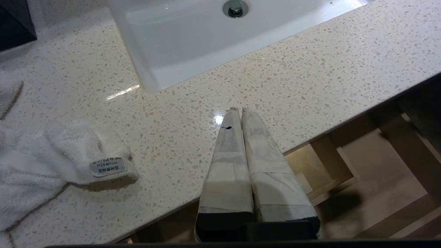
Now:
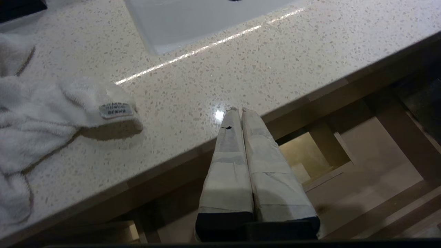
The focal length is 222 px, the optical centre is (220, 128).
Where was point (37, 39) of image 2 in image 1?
[25, 74]
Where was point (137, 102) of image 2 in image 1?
[132, 147]
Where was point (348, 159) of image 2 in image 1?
[351, 176]
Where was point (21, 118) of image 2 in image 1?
[5, 170]
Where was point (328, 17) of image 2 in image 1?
[335, 49]
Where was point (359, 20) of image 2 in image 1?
[368, 52]
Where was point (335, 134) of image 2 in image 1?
[338, 149]
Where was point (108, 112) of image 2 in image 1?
[99, 170]
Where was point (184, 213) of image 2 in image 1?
[184, 228]
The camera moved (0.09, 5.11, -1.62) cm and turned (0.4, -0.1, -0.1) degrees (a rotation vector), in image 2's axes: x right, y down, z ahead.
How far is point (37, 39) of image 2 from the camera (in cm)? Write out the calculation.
Same point in image 1: (25, 74)
Lens distortion: small
With the camera's turn undone = (25, 74) rotated by (-0.4, 0.1, 0.1) degrees = (26, 75)
Parallax in y = 75 − 39 = 36 px
Pixels from centre = 75 − 128 = -53 px
Depth = (focal length × move down − pixels from centre × move ahead) / parallax = (222 × 5.11 − (-53) × (-1.62)) / 36 = (1134.42 − 85.86) / 36 = 1048.56 / 36 = 29.1 cm
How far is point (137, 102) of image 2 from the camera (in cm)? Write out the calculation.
Same point in image 1: (132, 147)
Lens distortion: small
With the camera's turn undone = (132, 147) rotated by (-0.4, 0.1, 0.1) degrees = (132, 148)
Parallax in y = 148 − 102 = 46 px
Pixels from centre = 148 − 128 = 20 px
Depth = (focal length × move down − pixels from centre × move ahead) / parallax = (222 × 5.11 − 20 × (-1.62)) / 46 = (1134.42 − (-32.4)) / 46 = 1166.82 / 46 = 25.4 cm
